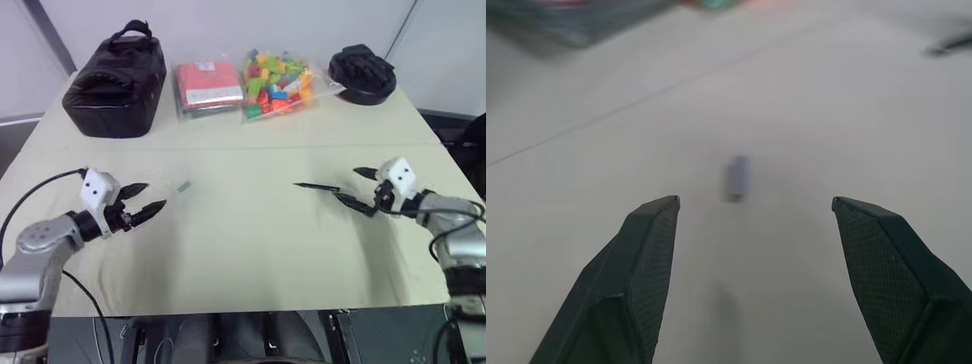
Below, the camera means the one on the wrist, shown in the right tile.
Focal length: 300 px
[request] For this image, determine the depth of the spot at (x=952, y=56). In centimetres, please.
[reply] It's roughly 30.6 cm from the lens.
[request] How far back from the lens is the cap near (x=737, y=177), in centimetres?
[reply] The depth is 19.9 cm.
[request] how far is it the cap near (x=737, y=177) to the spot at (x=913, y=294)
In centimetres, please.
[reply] About 14.5 cm, straight-line.
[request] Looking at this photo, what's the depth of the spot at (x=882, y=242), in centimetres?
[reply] Approximately 7.2 cm.
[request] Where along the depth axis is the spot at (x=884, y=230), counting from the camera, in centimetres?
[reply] 7.2 cm from the camera.
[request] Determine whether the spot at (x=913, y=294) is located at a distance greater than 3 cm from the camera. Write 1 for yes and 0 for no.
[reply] 1
